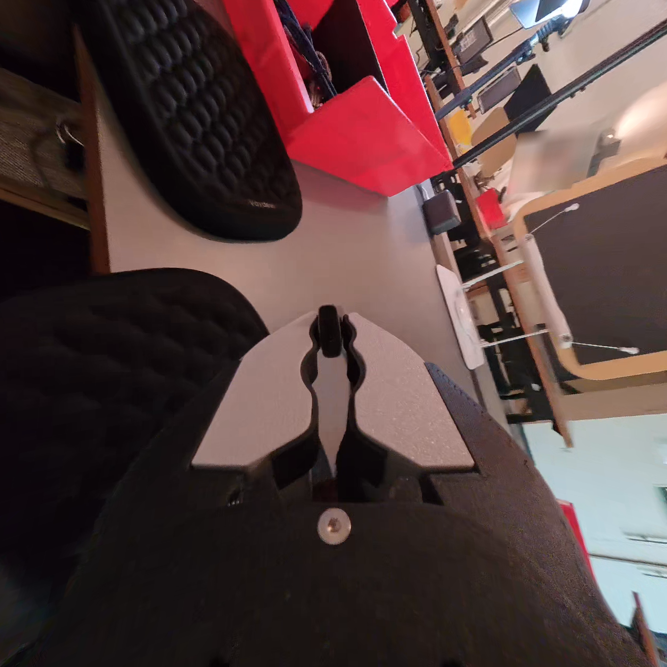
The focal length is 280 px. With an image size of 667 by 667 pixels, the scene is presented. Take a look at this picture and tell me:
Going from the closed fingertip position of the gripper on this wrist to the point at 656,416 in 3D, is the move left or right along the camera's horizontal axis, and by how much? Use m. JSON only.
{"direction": "right", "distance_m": 3.768}

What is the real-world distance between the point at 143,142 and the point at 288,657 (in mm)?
213

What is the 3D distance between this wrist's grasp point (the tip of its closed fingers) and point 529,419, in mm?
2116

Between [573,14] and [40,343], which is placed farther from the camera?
[573,14]

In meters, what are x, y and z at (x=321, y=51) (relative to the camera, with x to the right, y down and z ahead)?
(-0.015, -0.356, 0.353)

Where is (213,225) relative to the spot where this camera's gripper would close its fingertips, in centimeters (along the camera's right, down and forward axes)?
(-7.6, -6.0, 3.2)

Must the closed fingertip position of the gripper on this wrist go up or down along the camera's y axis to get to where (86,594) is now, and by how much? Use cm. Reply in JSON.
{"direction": "down", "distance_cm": 5.0}

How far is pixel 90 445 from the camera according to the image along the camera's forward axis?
0.100 meters

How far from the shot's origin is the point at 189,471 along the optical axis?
0.062 metres

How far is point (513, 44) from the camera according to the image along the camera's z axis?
4.040 metres

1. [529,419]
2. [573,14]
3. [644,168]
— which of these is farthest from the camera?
[529,419]

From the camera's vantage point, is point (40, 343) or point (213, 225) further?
point (213, 225)

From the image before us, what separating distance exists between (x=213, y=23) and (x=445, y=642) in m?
0.349

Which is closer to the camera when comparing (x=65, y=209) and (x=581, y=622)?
(x=581, y=622)

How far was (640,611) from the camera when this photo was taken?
1656 millimetres

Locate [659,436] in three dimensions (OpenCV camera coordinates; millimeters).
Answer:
(3794, 1203, 3256)

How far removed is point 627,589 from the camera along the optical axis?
3.372 m

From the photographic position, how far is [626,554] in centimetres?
340.5

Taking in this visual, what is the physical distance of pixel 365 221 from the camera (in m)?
0.379

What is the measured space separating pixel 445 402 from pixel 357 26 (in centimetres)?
44.5

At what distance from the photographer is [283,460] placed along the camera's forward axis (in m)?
0.068

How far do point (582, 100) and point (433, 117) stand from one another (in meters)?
5.251

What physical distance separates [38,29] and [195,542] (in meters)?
0.322

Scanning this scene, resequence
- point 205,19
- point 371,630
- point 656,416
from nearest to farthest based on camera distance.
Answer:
point 371,630 < point 205,19 < point 656,416

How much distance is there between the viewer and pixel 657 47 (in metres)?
3.253

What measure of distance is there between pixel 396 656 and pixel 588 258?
0.635 m

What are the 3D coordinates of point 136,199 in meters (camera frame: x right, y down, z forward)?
(-0.108, -0.073, 0.153)
